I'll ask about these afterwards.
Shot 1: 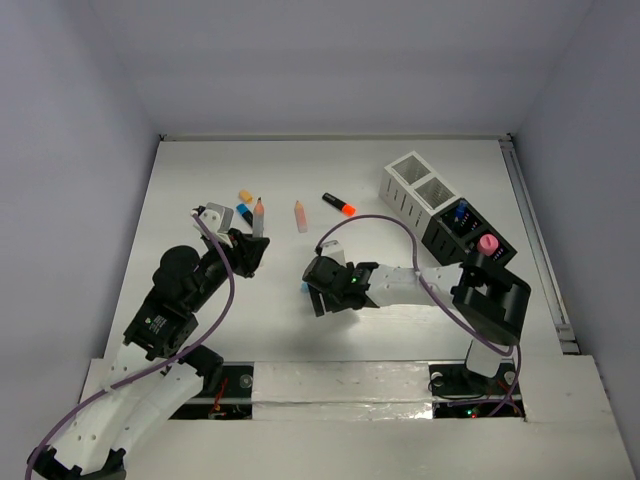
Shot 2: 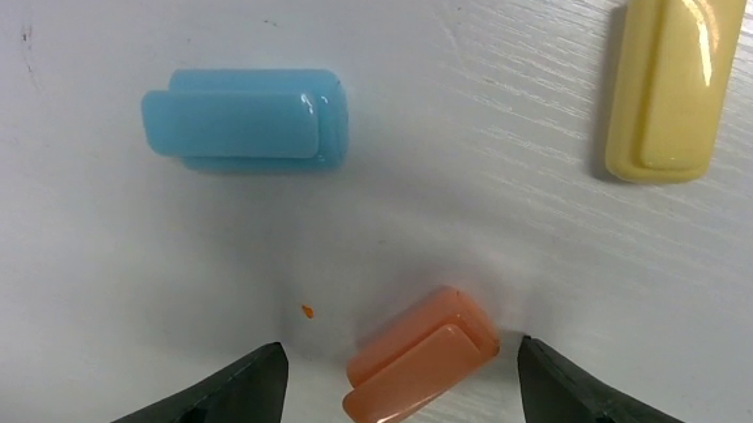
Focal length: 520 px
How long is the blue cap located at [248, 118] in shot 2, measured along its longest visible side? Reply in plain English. End to end, the blue cap located at [248, 118] in shot 2 spans about 4.6 centimeters.
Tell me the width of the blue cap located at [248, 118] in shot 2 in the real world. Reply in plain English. The width of the blue cap located at [248, 118] in shot 2 is 2.4 centimeters.
